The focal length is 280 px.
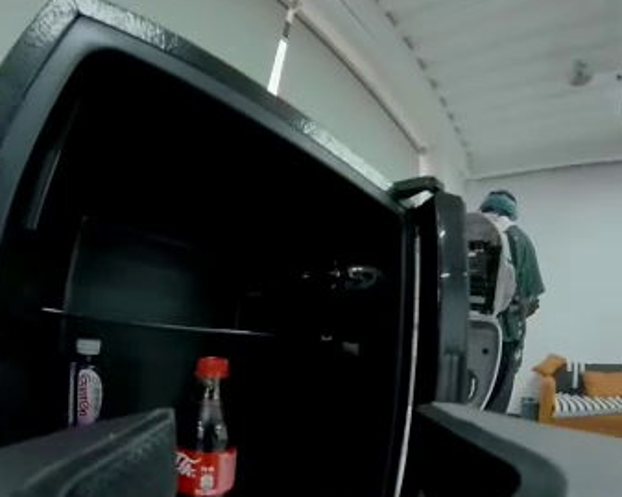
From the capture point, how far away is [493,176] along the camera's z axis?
9.718 ft

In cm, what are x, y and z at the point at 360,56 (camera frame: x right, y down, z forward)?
(33.2, -128.1, 167.3)

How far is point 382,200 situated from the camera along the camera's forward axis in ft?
0.937

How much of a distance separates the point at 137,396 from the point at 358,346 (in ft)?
1.098

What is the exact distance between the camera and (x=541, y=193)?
2.616 m

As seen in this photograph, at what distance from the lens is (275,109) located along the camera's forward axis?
0.194 m

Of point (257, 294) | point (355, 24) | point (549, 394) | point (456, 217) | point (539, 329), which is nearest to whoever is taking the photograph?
point (456, 217)

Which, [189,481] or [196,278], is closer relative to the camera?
[189,481]

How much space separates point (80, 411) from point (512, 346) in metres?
1.470

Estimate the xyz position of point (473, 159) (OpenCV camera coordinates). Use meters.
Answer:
(1.969, -1.110, 3.100)

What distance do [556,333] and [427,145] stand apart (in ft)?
7.456

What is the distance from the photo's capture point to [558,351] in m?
2.125

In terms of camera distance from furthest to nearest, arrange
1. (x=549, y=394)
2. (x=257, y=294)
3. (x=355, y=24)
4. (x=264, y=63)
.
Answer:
(x=549, y=394), (x=355, y=24), (x=264, y=63), (x=257, y=294)

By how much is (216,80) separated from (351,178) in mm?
137

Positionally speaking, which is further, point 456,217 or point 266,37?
point 266,37

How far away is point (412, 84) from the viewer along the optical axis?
2.012 m

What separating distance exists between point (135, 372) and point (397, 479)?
0.380 metres

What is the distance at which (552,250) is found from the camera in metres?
2.420

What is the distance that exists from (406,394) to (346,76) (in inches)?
75.26

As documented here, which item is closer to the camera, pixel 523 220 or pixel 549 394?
pixel 549 394

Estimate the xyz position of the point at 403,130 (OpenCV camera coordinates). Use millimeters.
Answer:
(797, -1035, 2298)

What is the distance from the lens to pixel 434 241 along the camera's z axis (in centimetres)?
29.0

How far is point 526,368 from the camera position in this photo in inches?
89.34
